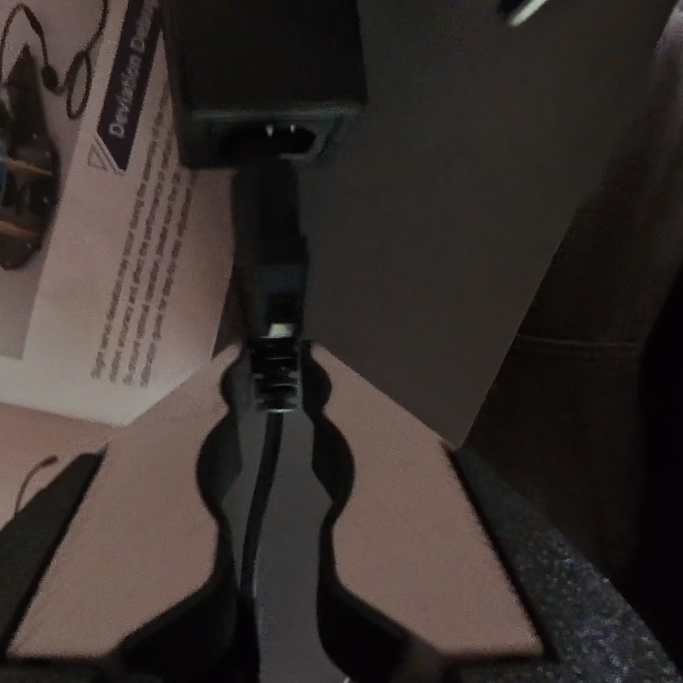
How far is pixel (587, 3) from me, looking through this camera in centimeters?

20.2

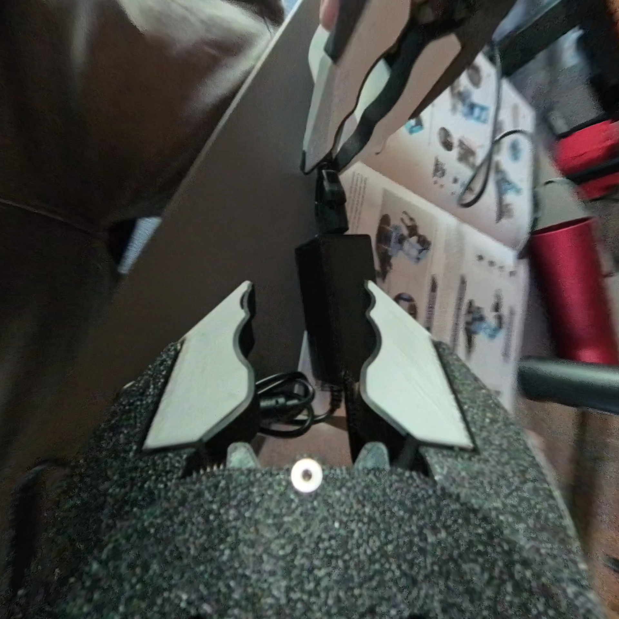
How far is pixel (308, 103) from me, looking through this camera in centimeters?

19.8

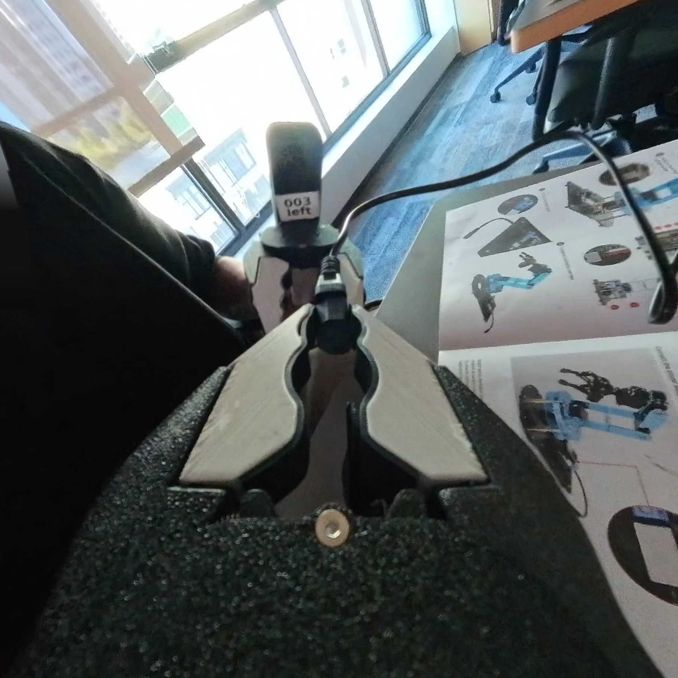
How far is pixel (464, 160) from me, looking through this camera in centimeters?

192.0

